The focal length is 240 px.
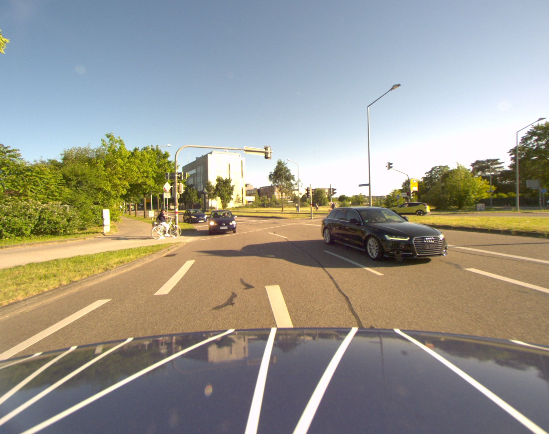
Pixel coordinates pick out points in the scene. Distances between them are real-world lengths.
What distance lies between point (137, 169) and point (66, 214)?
9.76 m

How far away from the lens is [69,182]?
58.6ft

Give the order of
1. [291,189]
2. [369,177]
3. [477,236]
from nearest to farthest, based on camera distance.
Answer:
[477,236] → [369,177] → [291,189]

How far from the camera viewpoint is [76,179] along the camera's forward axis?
17.8 metres

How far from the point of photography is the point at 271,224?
20.6 meters

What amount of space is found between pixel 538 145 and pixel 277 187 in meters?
60.5

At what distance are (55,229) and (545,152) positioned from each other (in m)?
84.6

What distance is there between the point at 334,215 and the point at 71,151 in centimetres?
2638

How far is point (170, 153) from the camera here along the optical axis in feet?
88.6

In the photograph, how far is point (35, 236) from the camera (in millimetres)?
14395

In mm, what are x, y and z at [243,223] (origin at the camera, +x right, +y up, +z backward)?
(-2868, -578, -22601)

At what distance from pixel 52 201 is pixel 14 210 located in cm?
301

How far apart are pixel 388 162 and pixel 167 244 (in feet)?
81.2

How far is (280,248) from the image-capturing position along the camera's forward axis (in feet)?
31.2

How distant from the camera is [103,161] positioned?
66.2ft

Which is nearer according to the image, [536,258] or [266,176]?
[536,258]

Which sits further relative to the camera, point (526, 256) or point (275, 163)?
point (275, 163)

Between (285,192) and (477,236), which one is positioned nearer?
(477,236)

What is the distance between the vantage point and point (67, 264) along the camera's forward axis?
7.63 meters

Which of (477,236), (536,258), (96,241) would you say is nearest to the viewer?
(536,258)

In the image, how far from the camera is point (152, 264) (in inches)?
308

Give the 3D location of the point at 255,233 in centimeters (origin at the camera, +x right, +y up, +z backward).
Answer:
(-117, -100, -1489)

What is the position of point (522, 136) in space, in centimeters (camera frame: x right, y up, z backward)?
(6200, 2023, -5895)
